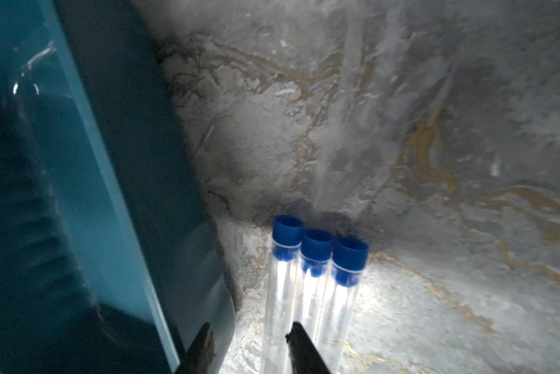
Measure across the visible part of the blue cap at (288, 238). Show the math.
Physical size ≈ 1.4 cm
Edges: (272, 236), (300, 240)
Size in pixels = √((300 - 272)² + (240 - 236)²) = 28 px
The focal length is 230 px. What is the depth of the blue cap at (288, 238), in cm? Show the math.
Depth = focal length × physical size / size in pixels = 230 × 1.4 / 28 = 11.5 cm
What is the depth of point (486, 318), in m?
0.105
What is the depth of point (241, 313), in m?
0.154
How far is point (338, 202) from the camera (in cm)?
11.6
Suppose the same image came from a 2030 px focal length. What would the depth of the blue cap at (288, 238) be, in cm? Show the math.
Depth = focal length × physical size / size in pixels = 2030 × 1.4 / 28 = 101.5 cm
